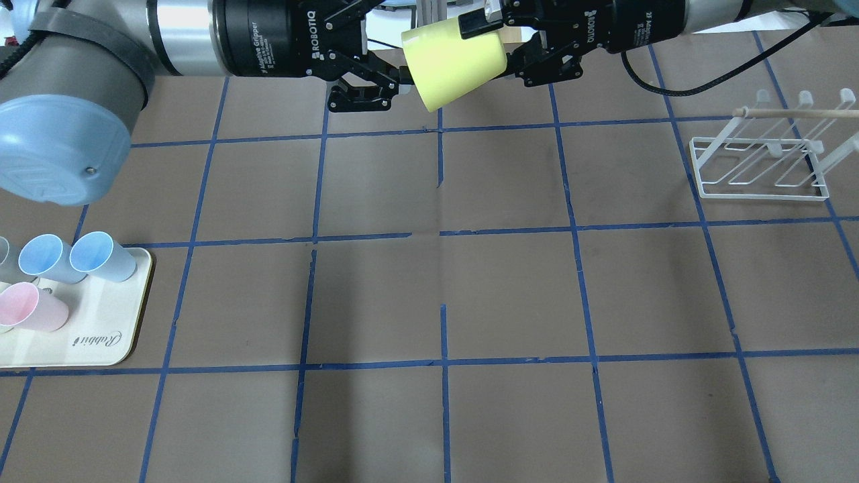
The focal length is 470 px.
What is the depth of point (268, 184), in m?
0.952
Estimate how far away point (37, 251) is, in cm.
84.8
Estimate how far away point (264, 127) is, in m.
1.009
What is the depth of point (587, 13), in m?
0.400
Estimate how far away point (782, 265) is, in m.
0.827
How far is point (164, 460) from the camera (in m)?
0.745
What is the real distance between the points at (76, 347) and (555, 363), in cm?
83.4
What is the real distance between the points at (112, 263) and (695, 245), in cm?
103.8
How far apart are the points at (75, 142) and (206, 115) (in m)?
0.814
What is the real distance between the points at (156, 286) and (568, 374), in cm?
75.5
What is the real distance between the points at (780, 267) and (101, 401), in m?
1.192
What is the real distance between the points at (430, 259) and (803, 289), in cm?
64.4
